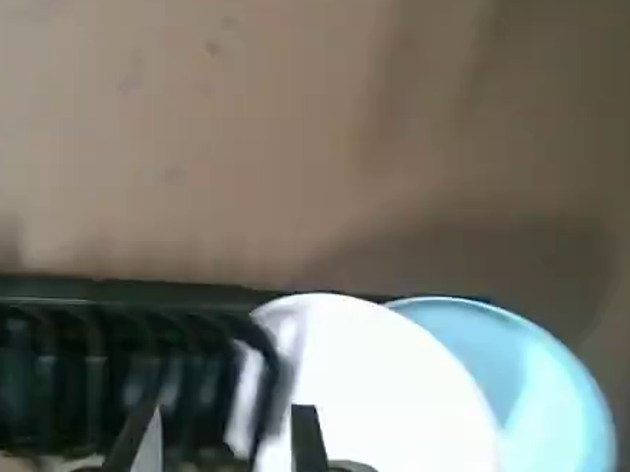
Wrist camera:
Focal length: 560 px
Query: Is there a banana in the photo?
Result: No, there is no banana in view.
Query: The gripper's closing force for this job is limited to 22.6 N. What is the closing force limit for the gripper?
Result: The closing force limit is 22.6 N.
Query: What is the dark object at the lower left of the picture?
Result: It looks like a dark dish rack with a row of slats.
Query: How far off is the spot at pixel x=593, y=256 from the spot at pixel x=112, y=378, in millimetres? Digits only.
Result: 383
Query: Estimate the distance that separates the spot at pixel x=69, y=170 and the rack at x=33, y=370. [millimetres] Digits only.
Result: 116
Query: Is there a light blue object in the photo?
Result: Yes, there is.
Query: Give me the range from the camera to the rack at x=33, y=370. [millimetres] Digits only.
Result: 300
